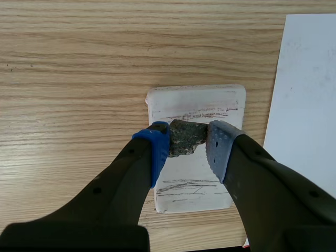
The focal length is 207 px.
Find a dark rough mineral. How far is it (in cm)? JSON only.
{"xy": [185, 137], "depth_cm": 13.4}
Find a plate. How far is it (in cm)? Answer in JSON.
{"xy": [194, 179], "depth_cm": 14.4}
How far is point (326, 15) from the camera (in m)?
0.121
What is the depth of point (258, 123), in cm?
14.8
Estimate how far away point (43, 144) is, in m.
0.141
